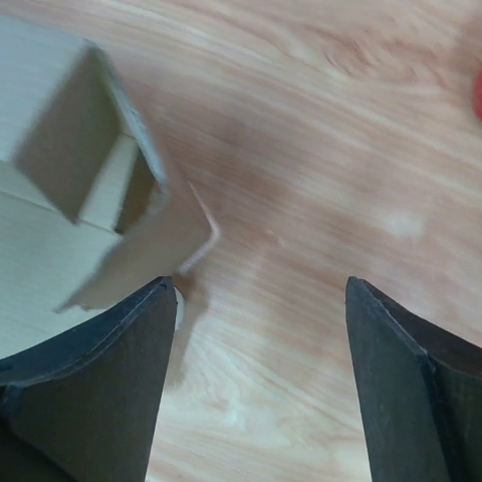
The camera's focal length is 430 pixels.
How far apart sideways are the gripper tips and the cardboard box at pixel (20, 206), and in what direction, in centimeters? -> left 12.4
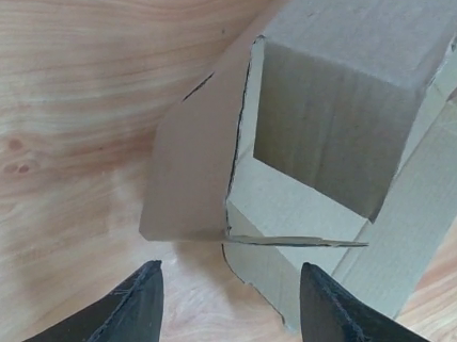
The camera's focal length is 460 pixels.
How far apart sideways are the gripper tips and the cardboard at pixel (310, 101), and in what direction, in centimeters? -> right 2.2
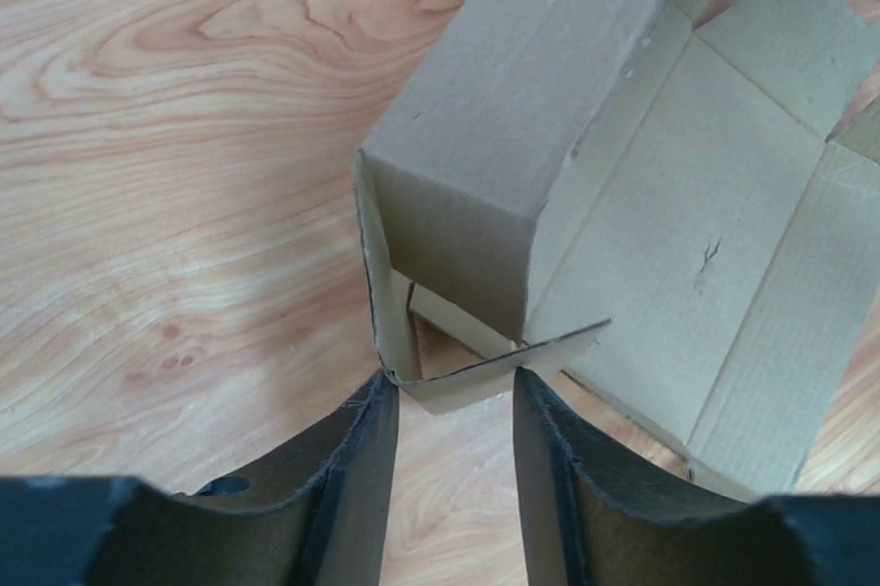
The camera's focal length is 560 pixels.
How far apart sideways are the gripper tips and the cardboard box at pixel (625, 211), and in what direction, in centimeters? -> right 7.4
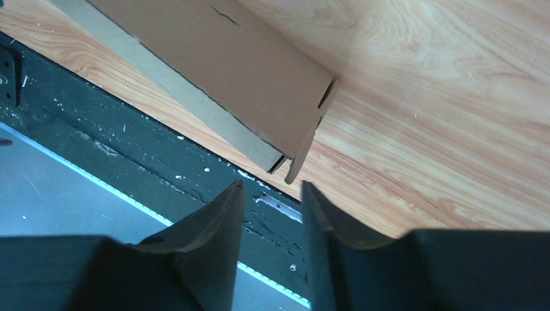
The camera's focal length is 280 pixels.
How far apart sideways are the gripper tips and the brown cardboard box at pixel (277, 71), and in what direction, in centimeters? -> right 1.0
